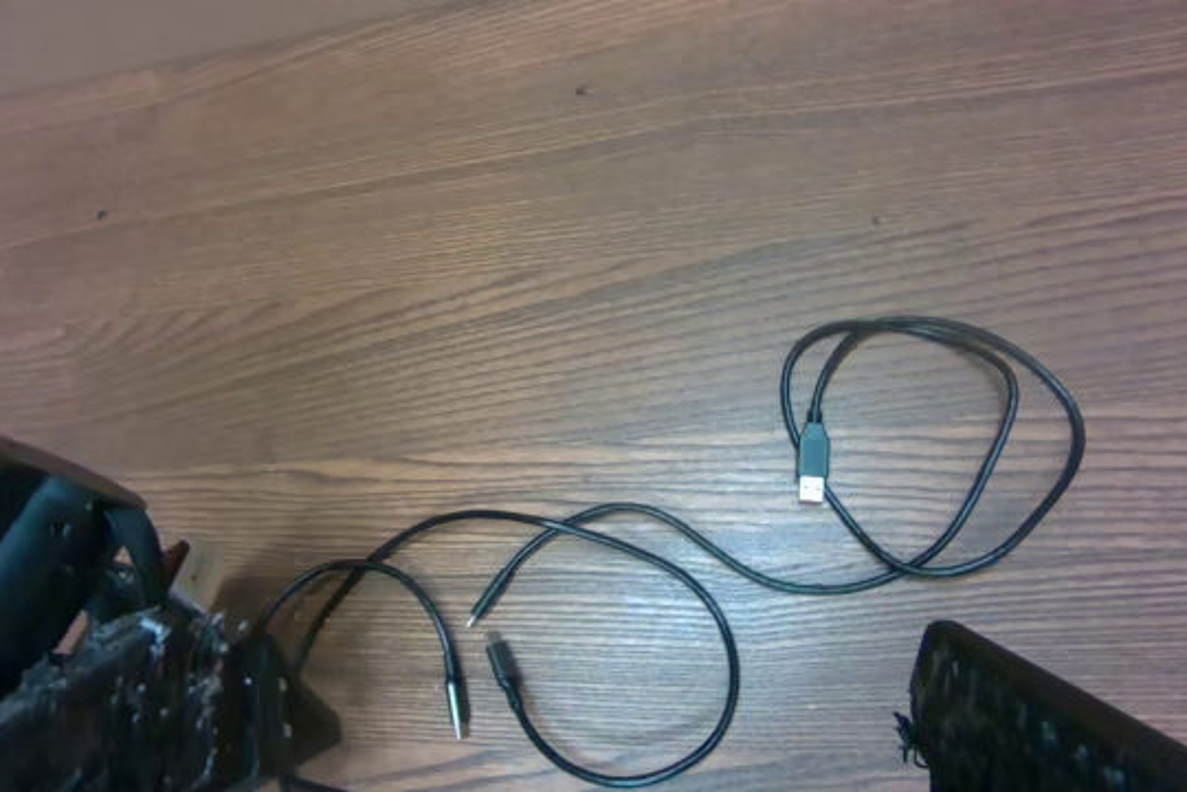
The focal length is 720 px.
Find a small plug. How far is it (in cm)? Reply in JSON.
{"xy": [812, 452], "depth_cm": 37.6}
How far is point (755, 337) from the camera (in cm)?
41.8
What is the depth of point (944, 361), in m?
0.389
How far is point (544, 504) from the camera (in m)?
0.412
